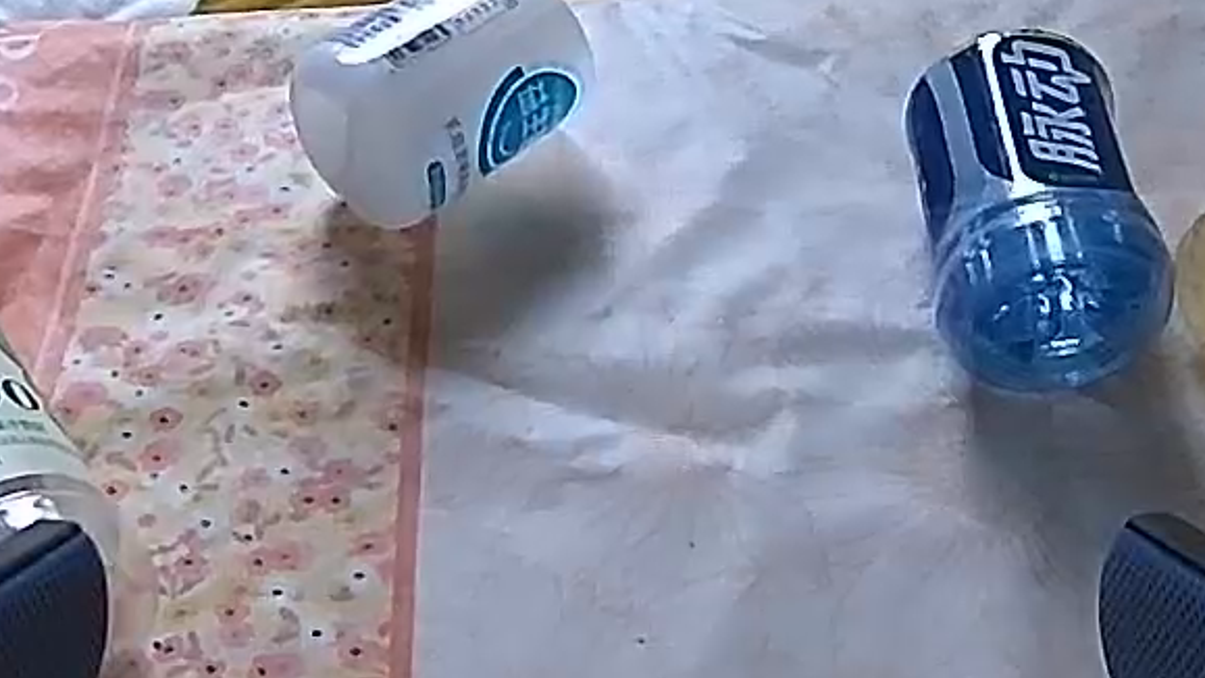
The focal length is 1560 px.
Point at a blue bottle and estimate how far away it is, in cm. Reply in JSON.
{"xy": [1054, 279], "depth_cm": 38.5}
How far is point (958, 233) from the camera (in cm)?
39.5
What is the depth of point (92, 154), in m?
0.494
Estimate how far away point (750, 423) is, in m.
0.411
